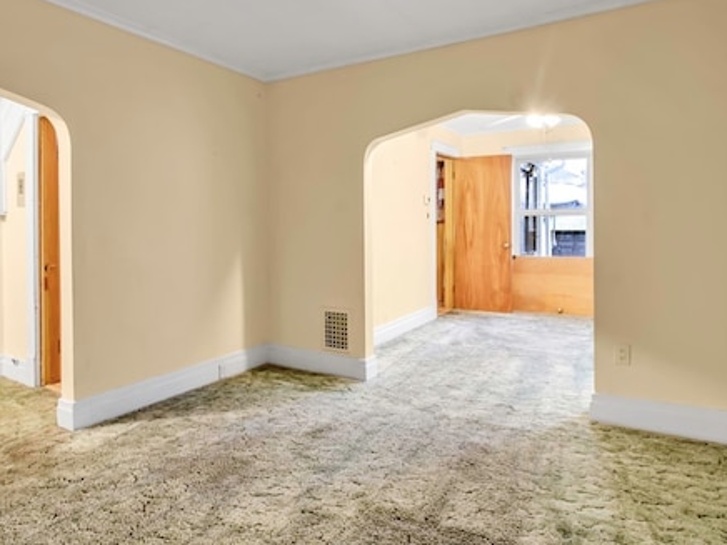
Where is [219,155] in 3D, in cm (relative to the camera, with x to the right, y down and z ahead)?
(-117, -94, 404)

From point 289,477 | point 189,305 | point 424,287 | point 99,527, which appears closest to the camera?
point 99,527

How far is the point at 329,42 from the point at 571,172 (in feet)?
15.6

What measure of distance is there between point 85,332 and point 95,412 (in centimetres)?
51

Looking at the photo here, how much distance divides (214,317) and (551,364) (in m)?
2.93

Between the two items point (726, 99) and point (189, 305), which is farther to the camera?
point (189, 305)

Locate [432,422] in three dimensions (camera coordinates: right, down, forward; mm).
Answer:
(425, 933, 3321)

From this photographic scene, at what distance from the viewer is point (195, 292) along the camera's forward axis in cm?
387

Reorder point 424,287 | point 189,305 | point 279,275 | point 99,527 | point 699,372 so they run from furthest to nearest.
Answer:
point 424,287
point 279,275
point 189,305
point 699,372
point 99,527

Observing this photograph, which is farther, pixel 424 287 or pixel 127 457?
pixel 424 287

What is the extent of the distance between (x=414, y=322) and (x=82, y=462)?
4.18 m

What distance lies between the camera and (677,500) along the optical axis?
2.40 m

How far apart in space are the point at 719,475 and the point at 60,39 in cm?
419

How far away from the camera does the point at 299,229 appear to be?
4.45m

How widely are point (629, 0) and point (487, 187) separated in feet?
14.5

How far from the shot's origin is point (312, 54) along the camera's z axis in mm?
3885

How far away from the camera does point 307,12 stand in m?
3.10

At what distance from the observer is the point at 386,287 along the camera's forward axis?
224 inches

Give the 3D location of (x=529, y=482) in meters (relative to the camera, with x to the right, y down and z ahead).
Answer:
(0.78, 0.99, 2.56)

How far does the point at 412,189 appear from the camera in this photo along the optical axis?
247 inches

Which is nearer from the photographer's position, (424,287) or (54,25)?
(54,25)

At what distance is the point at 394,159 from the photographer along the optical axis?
5.80m

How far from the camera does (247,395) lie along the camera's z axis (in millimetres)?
3757
